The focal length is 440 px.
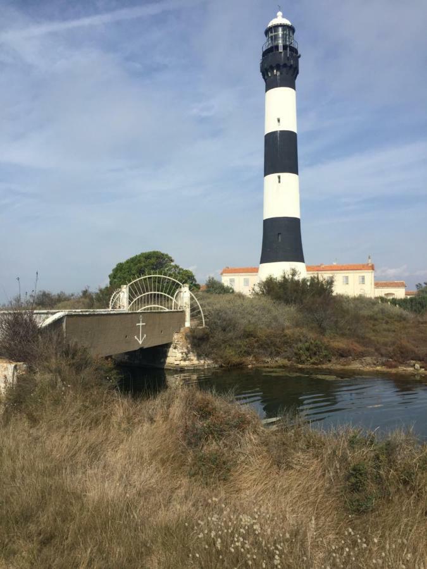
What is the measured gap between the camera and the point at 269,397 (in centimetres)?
1523

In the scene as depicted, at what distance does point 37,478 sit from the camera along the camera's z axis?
14.4 ft

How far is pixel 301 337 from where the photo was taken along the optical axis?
22891 mm

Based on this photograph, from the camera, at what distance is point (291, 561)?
10.5ft

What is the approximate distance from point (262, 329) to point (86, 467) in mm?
19012

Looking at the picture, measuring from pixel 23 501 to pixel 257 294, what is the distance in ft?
86.2

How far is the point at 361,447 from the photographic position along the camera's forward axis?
6.02m

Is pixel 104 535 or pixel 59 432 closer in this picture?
pixel 104 535

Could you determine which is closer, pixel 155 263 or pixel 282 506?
pixel 282 506

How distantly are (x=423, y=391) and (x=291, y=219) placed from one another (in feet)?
55.1

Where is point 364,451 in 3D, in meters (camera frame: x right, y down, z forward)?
(1.98, 2.19, 5.82)

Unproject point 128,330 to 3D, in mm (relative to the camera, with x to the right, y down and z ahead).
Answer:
(-3312, 1803, 17234)

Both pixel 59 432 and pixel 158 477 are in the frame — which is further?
pixel 59 432

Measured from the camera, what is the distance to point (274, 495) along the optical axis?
504cm

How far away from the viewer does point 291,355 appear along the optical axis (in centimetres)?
2208

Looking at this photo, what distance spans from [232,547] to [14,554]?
1655 mm

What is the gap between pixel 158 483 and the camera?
498cm

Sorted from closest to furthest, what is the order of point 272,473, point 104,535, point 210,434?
point 104,535
point 272,473
point 210,434

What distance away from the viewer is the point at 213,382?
18.3m

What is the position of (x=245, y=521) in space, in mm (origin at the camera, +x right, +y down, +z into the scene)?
(263, 1973, 3701)

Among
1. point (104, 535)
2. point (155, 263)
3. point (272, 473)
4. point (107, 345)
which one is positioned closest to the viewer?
point (104, 535)

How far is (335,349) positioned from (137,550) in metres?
19.8

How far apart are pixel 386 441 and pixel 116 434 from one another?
388 centimetres
